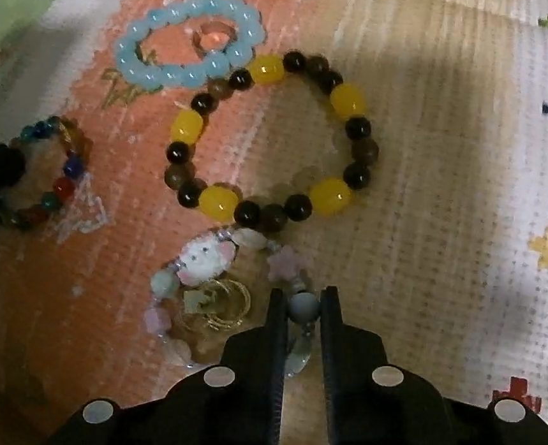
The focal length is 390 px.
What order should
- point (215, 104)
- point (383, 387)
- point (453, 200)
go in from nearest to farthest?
point (383, 387) < point (453, 200) < point (215, 104)

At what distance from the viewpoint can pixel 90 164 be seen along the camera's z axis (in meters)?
0.163

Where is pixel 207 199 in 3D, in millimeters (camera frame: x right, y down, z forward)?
(-24, -8, 143)

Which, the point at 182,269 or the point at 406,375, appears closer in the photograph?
the point at 406,375

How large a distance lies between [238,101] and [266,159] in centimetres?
3.0

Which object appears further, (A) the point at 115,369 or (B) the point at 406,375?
(A) the point at 115,369

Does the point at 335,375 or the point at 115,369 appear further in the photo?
the point at 115,369

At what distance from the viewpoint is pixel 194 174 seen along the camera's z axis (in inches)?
5.93

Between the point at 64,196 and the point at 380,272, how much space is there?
138mm

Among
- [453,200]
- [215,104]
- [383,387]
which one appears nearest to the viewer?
[383,387]

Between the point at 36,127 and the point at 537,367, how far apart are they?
9.62 inches

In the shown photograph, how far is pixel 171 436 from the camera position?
64 mm

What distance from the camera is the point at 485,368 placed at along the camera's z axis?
111 millimetres

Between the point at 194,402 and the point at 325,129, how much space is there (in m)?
0.109

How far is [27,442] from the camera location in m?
0.131

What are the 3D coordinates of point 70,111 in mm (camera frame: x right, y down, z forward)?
(-105, -55, 176)

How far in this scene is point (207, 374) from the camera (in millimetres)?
82

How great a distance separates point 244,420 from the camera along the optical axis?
7.3 centimetres

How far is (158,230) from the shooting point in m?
0.147

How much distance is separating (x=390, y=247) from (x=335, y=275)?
2.1 centimetres

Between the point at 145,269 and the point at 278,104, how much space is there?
0.083 metres

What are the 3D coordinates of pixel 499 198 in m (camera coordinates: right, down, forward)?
(0.081, -0.008, 0.125)

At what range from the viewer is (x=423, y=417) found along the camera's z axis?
6.5 centimetres
